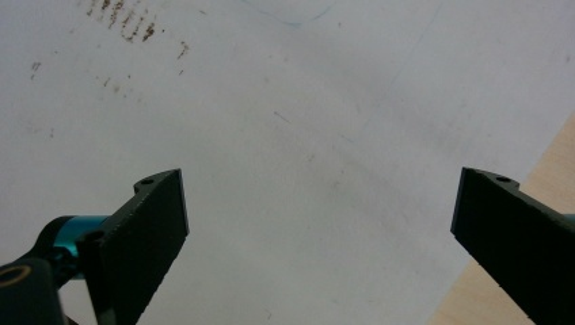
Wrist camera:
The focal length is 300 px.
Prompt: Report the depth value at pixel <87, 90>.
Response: Its depth is about 24.6 cm.

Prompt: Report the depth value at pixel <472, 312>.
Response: Its depth is about 22.2 cm.

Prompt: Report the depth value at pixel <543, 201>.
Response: Its depth is about 22.0 cm.

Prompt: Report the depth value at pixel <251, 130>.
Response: Its depth is about 23.5 cm.

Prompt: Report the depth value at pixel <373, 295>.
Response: Its depth is about 22.7 cm.

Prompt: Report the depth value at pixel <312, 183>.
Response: Its depth is about 23.1 cm.

